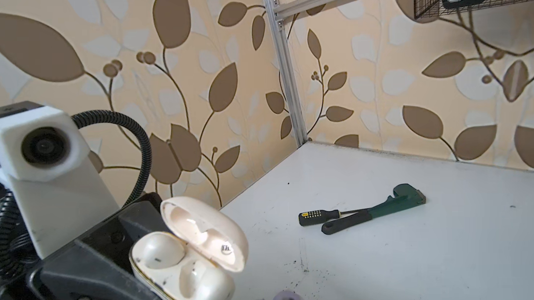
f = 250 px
> How far from the camera would you say the earbud located at column 159, row 248 is (centimeters)? Answer in a sentence.
The earbud located at column 159, row 248 sits 11.5 cm from the camera.
> How far from the camera would you say the screwdriver located at column 311, row 218 is (centimeters)? Answer in a sentence.
The screwdriver located at column 311, row 218 sits 55.1 cm from the camera.
> Measure the earbud located at column 159, row 248 to the screwdriver located at column 311, row 218, straight line. Measure in centimeters. Answer in a sentence.
A straight line from the earbud located at column 159, row 248 to the screwdriver located at column 311, row 218 would be 46.3 cm long.
